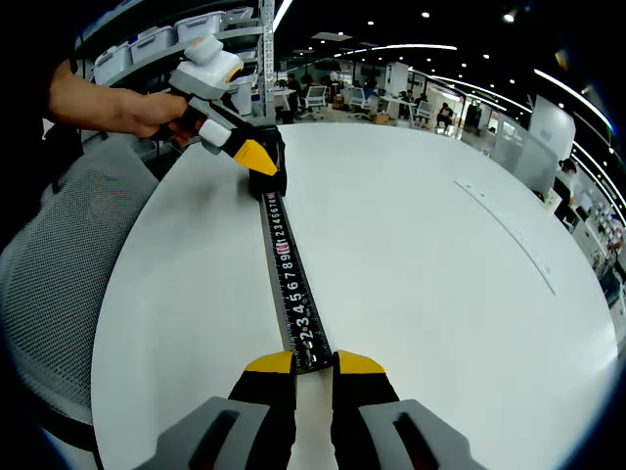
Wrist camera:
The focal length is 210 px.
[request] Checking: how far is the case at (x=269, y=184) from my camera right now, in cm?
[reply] 24.1 cm
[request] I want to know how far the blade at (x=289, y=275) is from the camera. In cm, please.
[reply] 15.7 cm
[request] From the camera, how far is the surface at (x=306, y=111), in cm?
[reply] 379.6 cm
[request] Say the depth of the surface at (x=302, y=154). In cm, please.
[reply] 36.3 cm
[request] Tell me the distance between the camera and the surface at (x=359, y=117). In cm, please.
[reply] 390.0 cm
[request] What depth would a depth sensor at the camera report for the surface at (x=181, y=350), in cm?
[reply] 12.0 cm
